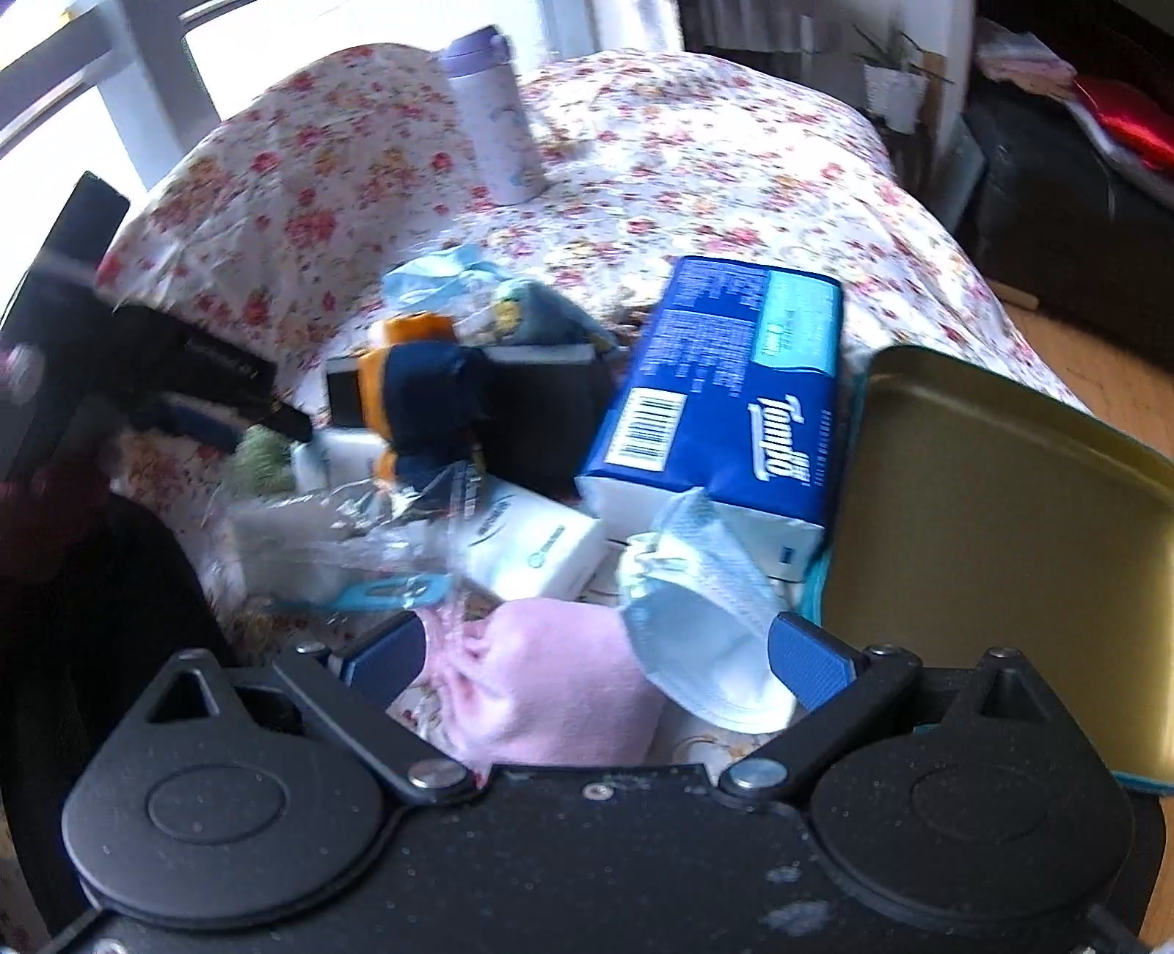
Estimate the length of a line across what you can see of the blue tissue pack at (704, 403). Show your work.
Physical span: about 8.9 cm
Endpoints: (624, 385), (832, 434)
Span in the image = sqrt((832 - 624)^2 + (434 - 385)^2) = 214 px
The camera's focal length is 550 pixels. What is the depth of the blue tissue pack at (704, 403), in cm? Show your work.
Depth = focal length * physical span / span in the image = 550 * 8.9 / 214 = 22.9 cm
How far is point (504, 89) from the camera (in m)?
0.390
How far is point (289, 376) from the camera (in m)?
0.383
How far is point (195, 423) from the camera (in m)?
0.209
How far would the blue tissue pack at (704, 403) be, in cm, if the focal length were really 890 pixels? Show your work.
Depth = focal length * physical span / span in the image = 890 * 8.9 / 214 = 37.0 cm
